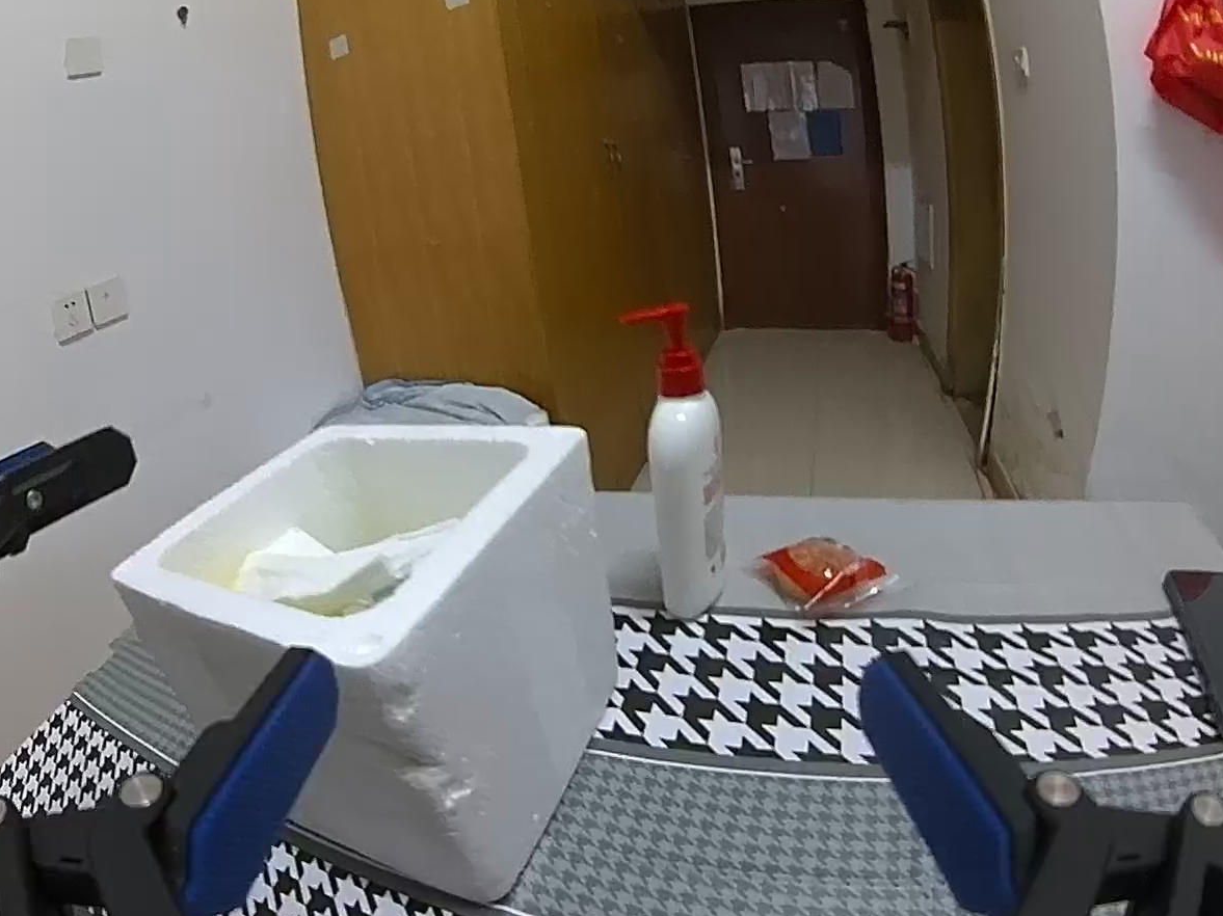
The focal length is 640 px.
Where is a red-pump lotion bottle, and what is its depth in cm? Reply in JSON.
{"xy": [685, 482], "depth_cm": 37.2}
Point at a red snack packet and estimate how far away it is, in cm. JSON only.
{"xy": [820, 570], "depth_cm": 40.2}
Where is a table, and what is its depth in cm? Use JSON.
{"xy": [804, 804], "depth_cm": 27.1}
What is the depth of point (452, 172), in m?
1.37
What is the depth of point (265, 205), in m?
1.31
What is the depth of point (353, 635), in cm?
18.2
